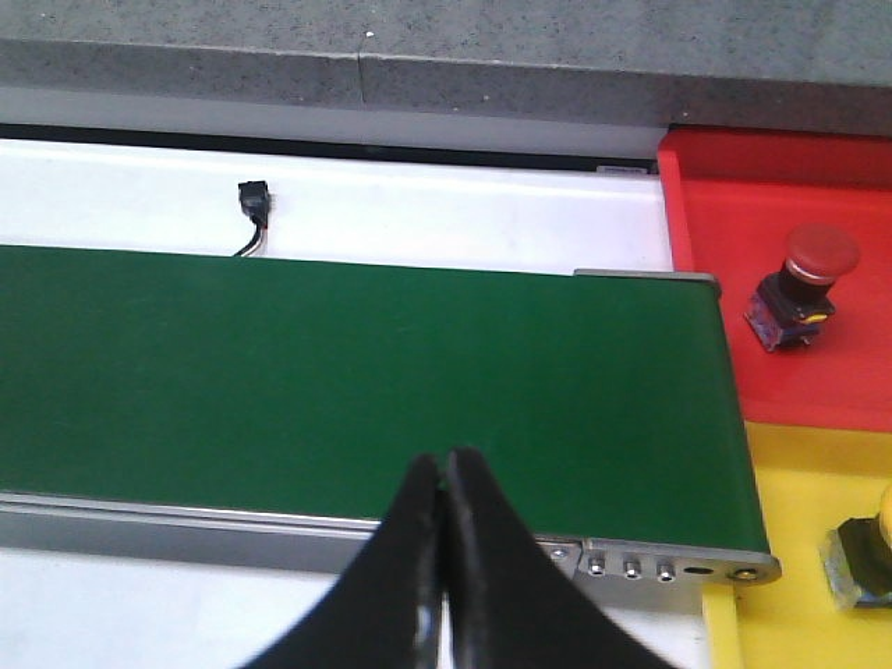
**Question:** Determine how far the end effector tips are from the yellow tray near [823, 477]. [inches] Number only.
**Answer:** 13.0

**Question:** Exercise: find the lateral displacement from the fingertips to the red button near [823, 250]. [inches]
**Answer:** right 7.9

**Question:** how far is the red button near [823, 250] in front of gripper along the direction its pointing
[inches] Number only.
**Answer:** 10.5

